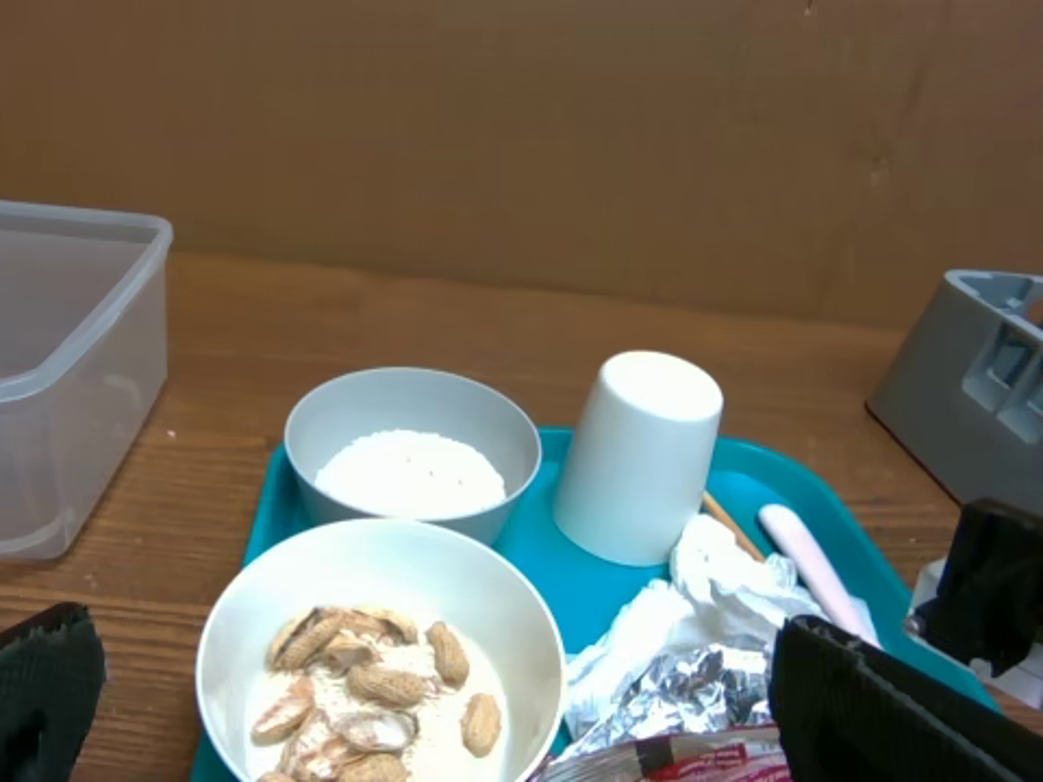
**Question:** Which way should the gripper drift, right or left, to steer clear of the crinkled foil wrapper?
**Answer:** left

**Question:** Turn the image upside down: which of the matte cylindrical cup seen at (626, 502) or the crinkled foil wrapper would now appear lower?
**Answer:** the matte cylindrical cup

